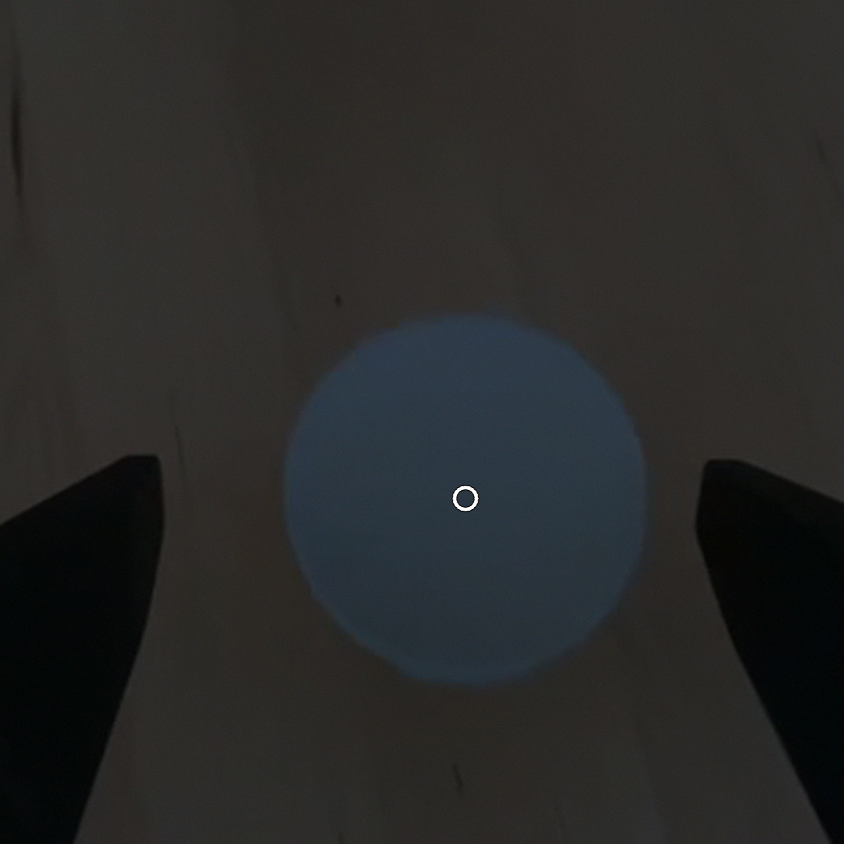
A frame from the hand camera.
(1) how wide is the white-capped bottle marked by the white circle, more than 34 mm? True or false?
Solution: true
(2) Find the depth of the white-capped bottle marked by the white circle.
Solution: 109 mm
